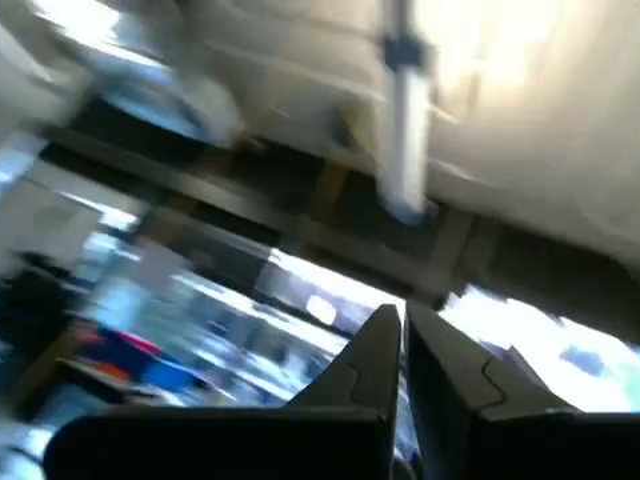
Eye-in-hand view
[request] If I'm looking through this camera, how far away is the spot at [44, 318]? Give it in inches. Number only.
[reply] 112.1
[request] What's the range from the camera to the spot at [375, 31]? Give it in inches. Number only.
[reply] 82.1
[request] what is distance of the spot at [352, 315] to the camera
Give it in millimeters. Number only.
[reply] 3051
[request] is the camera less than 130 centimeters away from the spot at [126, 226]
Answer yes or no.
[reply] No.
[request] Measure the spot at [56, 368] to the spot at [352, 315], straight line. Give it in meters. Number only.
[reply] 1.843
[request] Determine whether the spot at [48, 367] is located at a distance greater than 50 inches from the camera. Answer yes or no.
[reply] Yes.
